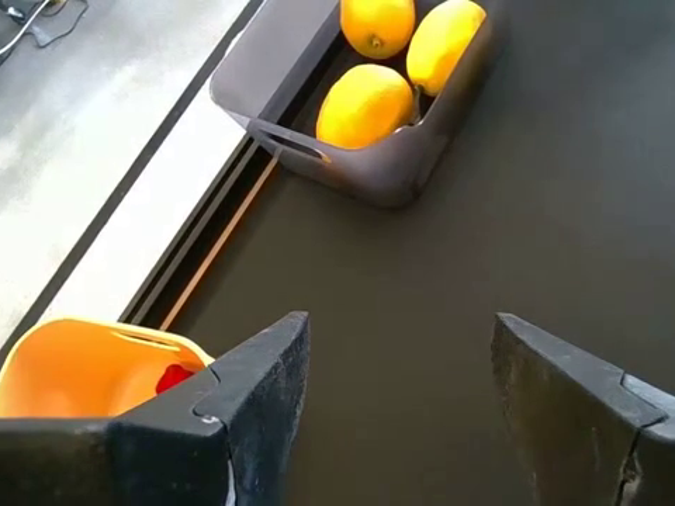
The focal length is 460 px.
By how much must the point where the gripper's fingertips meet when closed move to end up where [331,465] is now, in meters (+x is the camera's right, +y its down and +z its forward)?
(-0.019, 0.101, 0.148)

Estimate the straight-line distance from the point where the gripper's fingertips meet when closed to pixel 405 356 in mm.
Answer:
164

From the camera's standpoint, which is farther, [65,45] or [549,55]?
[65,45]

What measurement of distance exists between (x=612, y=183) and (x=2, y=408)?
1.211 ft

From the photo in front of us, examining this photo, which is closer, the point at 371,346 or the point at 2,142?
the point at 371,346

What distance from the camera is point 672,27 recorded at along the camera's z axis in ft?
0.942

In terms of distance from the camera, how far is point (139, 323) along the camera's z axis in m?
0.333

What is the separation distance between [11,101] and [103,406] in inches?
85.87

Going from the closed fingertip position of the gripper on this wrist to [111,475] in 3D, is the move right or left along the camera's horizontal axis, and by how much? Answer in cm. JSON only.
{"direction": "left", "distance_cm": 3.5}

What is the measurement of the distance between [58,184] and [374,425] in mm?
1766

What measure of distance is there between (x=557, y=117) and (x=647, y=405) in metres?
0.274

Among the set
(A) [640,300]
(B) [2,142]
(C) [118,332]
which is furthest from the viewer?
(B) [2,142]

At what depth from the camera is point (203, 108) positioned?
1.564m

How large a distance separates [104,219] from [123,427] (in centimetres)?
165.0

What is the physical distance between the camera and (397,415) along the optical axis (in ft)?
0.835

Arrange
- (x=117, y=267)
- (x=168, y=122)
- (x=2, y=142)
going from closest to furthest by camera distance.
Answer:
1. (x=117, y=267)
2. (x=168, y=122)
3. (x=2, y=142)

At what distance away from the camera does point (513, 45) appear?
32.5cm

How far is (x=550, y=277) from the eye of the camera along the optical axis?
25.4 cm

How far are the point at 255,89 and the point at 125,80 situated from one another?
1.703m

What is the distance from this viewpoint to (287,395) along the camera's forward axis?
91 millimetres

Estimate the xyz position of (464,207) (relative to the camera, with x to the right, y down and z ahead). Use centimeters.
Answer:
(8.2, -2.9, 28.8)

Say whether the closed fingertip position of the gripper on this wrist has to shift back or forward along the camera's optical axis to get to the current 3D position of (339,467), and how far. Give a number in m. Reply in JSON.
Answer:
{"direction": "forward", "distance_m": 0.146}

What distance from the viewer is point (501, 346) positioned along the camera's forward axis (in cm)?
9.8

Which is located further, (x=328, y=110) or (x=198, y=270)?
(x=198, y=270)

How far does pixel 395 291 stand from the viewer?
11.14 inches

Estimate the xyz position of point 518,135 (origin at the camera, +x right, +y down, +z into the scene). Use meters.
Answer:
(0.120, -0.078, 0.295)

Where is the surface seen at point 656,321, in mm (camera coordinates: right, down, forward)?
(166, 36, 227)
